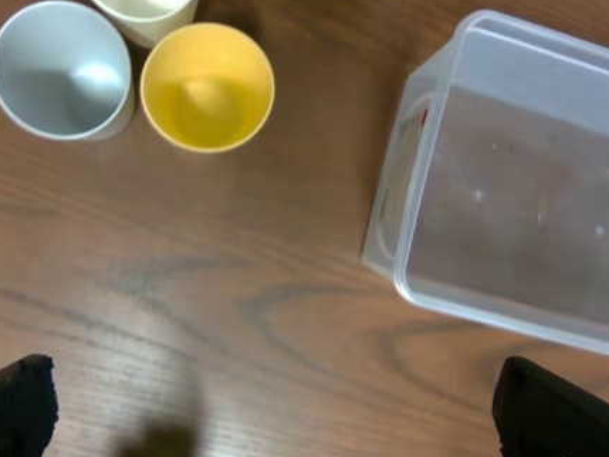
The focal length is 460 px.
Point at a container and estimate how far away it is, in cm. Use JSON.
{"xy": [544, 232], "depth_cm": 38.9}
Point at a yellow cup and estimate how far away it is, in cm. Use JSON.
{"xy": [206, 84], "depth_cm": 34.0}
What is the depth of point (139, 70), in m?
0.341
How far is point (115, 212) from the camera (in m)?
0.341
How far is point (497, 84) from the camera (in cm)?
36.8
